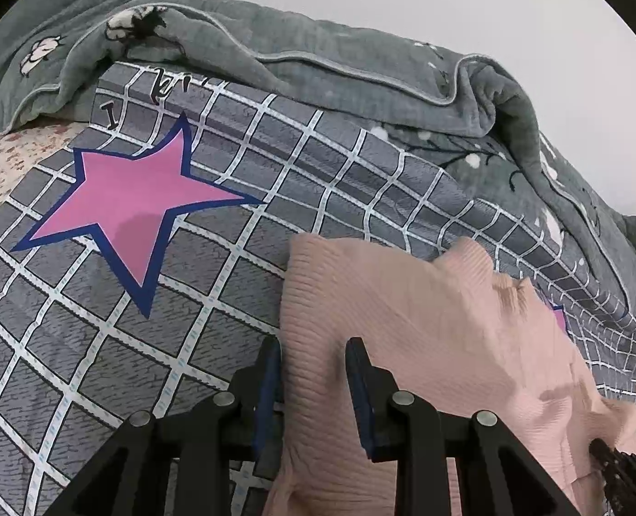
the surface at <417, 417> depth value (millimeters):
64
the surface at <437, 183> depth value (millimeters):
246
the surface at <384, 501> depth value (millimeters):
75
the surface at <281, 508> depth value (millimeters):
75
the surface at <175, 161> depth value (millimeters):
205
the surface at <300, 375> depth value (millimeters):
105
